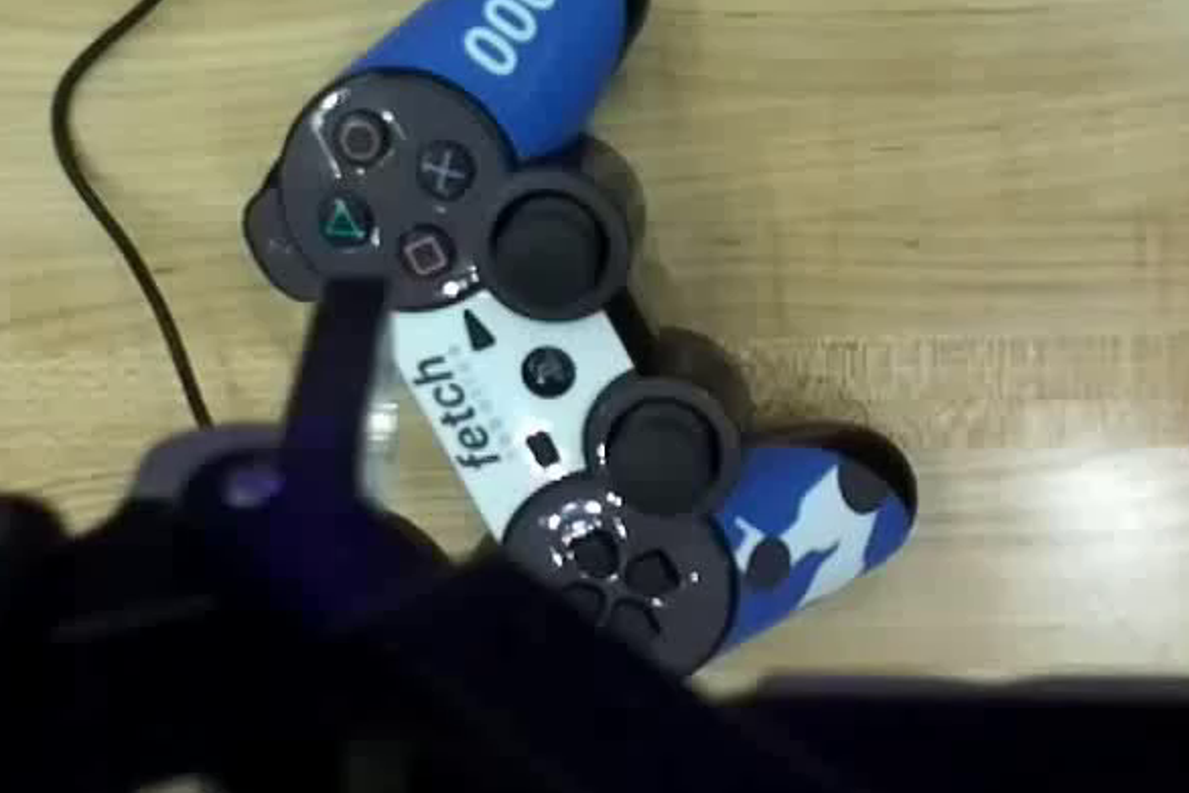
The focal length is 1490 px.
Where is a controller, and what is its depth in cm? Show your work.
Pixel: (443, 189)
Opposite edges: (401, 24), (746, 637)
Apparent size = √((746 - 401)² + (637 - 24)²) = 703 px
Actual size ≈ 13.7 cm
Distance from the camera = focal length · actual size / apparent size = 1490 · 13.7 / 703 = 29.0 cm
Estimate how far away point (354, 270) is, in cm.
29.0
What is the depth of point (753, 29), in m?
0.320
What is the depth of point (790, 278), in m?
0.328
